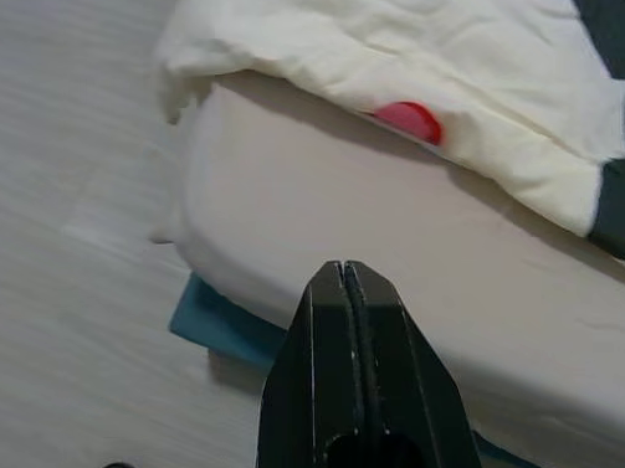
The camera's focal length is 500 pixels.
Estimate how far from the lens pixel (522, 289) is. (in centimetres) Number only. 32.5
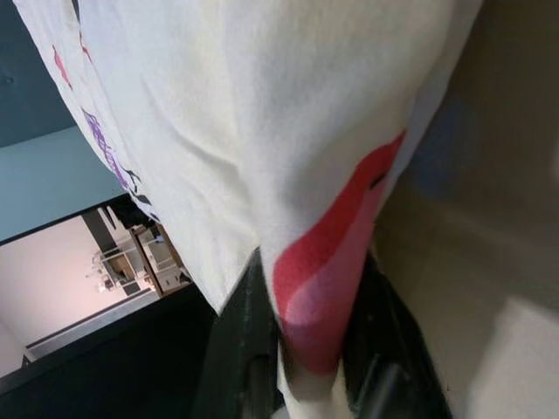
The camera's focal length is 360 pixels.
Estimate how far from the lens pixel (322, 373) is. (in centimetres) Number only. 7.5
